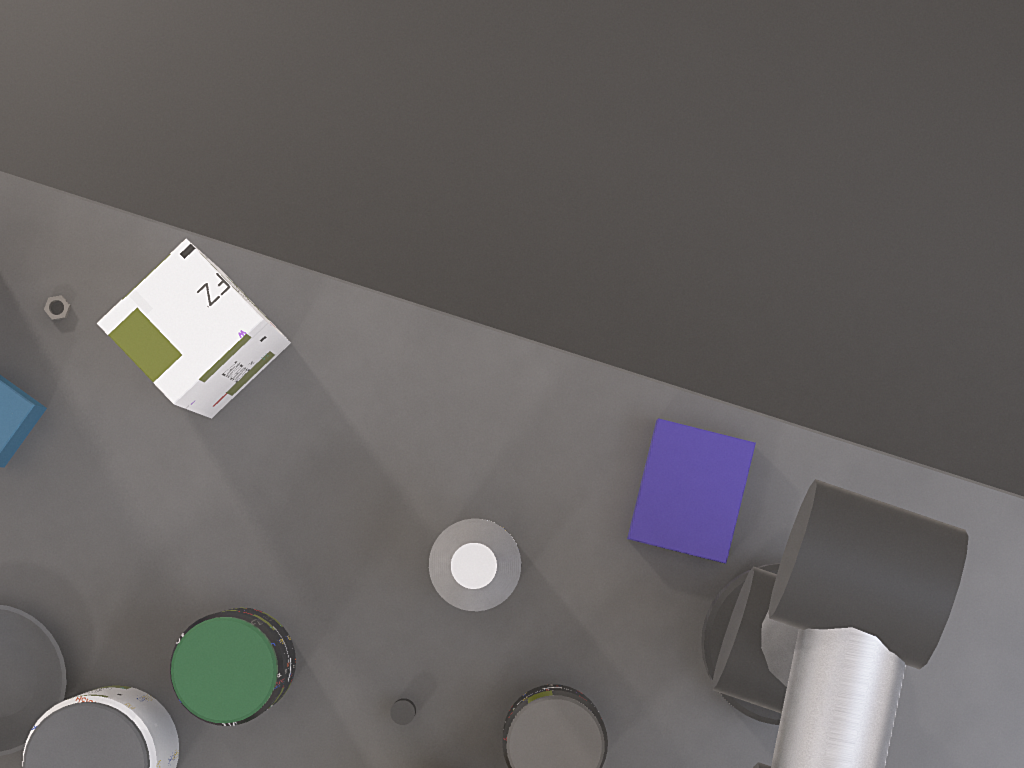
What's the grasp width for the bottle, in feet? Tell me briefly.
The real-world width of the bottle is close to 0.2 ft.
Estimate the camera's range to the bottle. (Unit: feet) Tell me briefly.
The bottle is at a depth of 5.8 ft.
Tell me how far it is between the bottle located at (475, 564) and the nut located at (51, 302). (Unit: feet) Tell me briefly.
The distance from the bottle located at (475, 564) to the nut located at (51, 302) is 1.3 ft.
